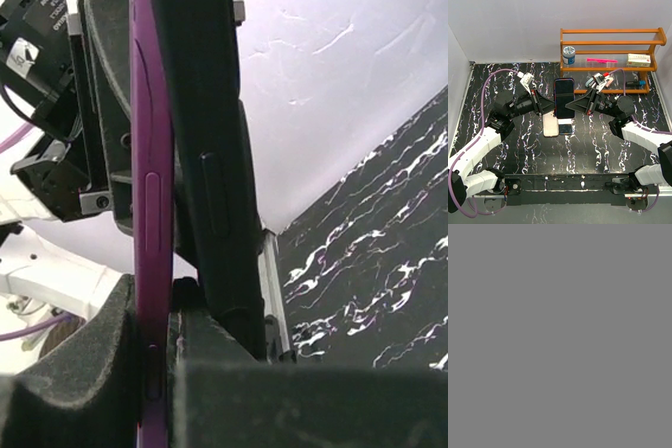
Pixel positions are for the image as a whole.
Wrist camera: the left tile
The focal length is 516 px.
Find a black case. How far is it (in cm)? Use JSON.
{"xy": [205, 138], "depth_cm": 9.3}
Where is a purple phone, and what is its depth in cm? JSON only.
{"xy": [151, 173], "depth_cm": 9.5}
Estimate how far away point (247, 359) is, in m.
0.09
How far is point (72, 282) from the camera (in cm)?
52.5
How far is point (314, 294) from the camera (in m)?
0.62
